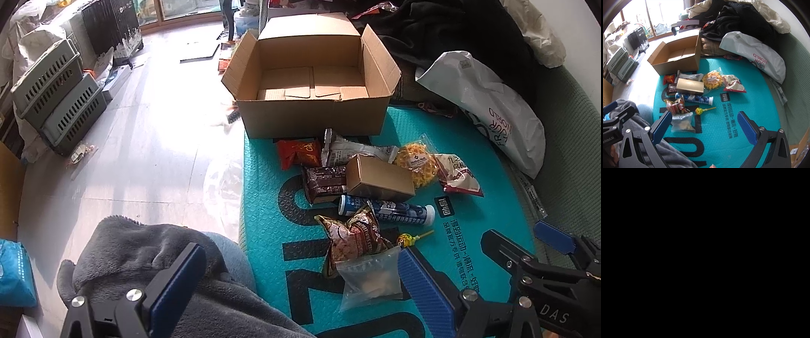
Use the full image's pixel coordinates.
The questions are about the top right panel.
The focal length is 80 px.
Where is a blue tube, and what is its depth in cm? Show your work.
Pixel: (697, 99)
Edges: (675, 96), (713, 101)
Apparent span = √((713 − 675)² + (101 − 96)²) = 38 px
True span ≈ 14.5 cm
Depth = focal length × true span ÷ apparent span = 80 × 14.5 ÷ 38 = 30.5 cm
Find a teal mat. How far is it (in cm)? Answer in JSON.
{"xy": [751, 99], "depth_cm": 30.2}
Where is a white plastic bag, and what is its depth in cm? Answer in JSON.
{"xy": [755, 56], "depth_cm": 31.6}
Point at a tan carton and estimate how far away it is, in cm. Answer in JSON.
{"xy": [690, 86], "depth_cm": 28.2}
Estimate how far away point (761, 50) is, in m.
0.311
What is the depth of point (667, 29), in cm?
181.8
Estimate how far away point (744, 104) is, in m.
0.292
